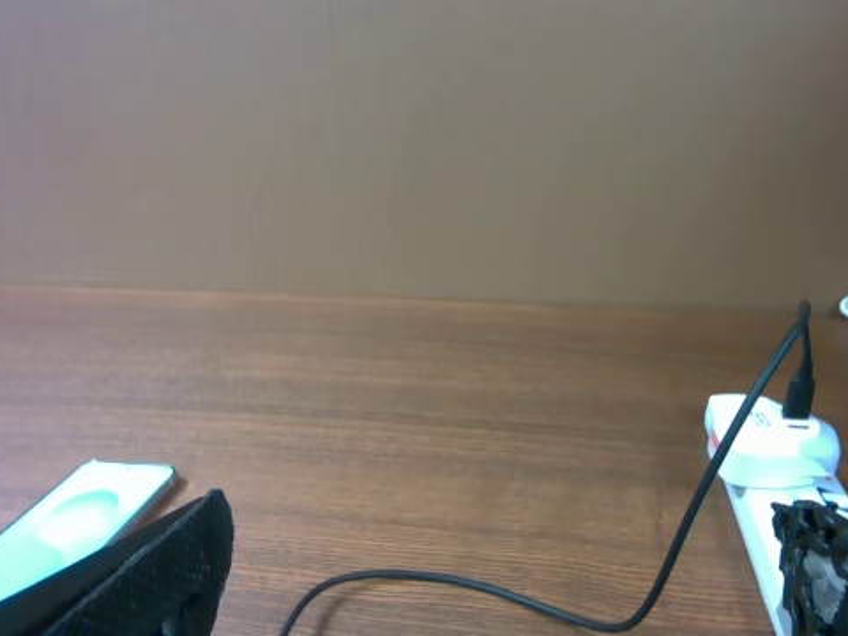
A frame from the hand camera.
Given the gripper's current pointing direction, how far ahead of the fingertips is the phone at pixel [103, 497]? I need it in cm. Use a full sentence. Ignoring sideways offset, the phone at pixel [103, 497] is ahead of the fingertips along the tool axis by 19.7 cm.
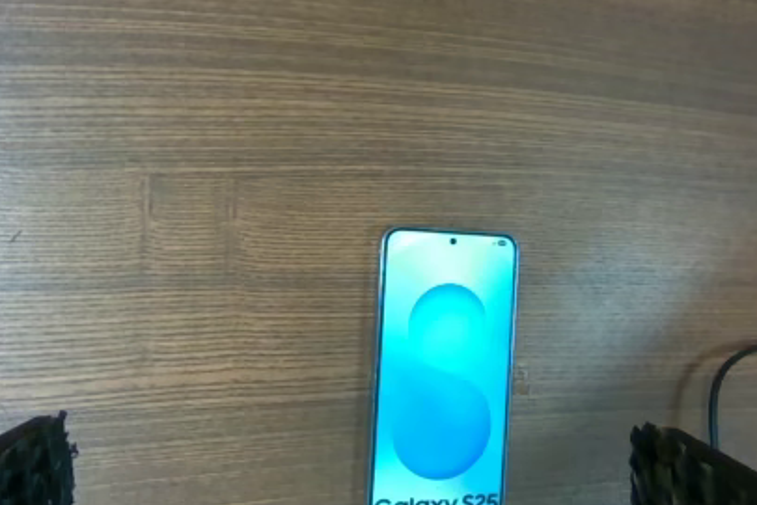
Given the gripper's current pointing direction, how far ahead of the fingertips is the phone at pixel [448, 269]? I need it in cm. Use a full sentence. Ignoring sideways offset, the phone at pixel [448, 269] is ahead of the fingertips along the tool axis by 18.7 cm.
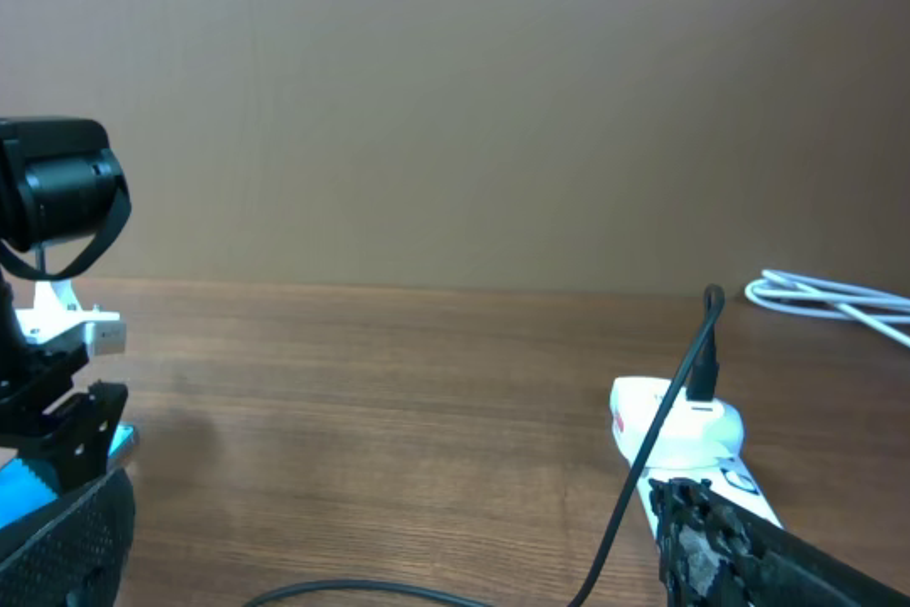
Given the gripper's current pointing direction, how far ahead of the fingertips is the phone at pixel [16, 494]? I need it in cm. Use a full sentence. Ignoring sideways offset, the phone at pixel [16, 494] is ahead of the fingertips along the tool axis by 18.4 cm.
